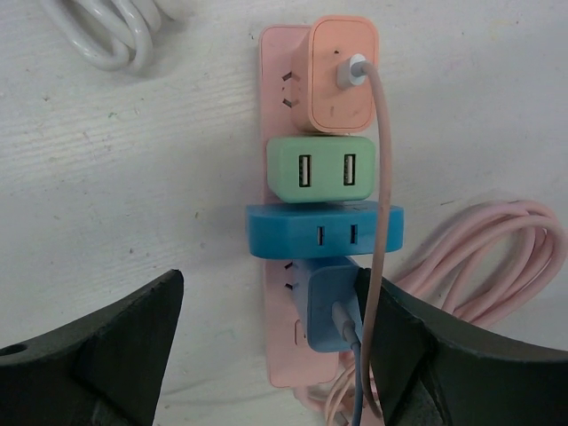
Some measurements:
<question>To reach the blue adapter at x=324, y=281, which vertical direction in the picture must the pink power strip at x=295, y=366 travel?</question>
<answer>up</answer>
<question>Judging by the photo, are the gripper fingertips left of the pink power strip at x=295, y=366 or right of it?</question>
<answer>left</answer>
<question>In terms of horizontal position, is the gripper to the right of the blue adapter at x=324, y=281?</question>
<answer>no</answer>
